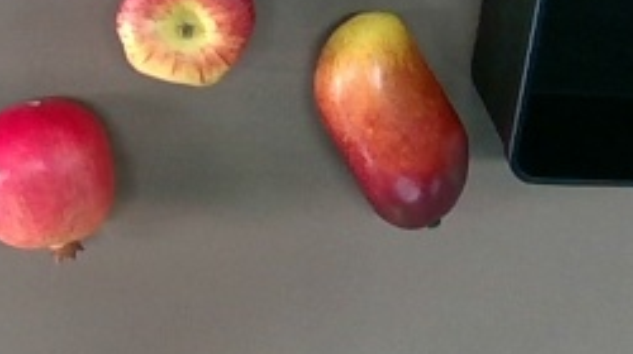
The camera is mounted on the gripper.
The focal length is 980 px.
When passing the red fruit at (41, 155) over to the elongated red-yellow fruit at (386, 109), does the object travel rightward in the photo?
yes

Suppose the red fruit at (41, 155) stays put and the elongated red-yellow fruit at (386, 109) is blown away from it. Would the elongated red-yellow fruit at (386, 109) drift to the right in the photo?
yes

